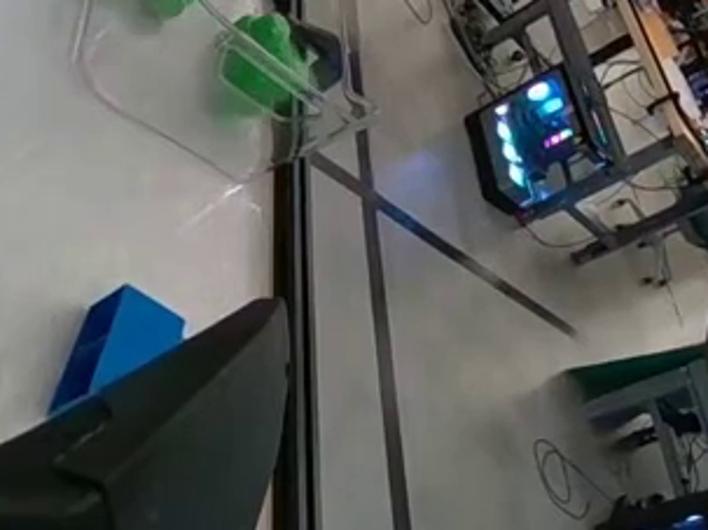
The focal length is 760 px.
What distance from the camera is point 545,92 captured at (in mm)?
3255

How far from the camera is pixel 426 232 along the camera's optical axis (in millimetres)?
2666

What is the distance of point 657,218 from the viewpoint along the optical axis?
3.445m

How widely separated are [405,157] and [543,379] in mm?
1015

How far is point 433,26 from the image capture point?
3618mm

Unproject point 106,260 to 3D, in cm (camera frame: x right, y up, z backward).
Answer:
(-13.3, 0.3, -42.4)

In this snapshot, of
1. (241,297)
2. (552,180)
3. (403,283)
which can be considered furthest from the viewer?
(552,180)

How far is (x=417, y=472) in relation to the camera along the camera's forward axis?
6.699 feet

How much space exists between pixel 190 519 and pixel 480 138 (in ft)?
11.088

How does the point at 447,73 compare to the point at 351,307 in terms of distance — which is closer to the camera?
the point at 351,307

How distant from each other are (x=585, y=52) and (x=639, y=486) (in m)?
1.897

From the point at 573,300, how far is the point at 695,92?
1112mm

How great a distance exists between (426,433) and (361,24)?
5.406 ft

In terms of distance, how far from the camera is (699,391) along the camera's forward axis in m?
2.798

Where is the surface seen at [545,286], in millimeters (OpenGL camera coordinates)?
(859, -91, -3343)

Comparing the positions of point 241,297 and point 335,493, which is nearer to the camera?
point 241,297

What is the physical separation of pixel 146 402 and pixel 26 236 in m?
0.348

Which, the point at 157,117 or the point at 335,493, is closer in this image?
the point at 157,117

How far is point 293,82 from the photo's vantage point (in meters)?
0.534

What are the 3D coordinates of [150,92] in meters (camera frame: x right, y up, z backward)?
(-0.132, 0.114, -0.504)

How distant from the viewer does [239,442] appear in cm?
9.0

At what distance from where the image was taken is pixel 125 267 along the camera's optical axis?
43.3 centimetres

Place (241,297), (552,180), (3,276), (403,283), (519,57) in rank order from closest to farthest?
(3,276) < (241,297) < (403,283) < (552,180) < (519,57)
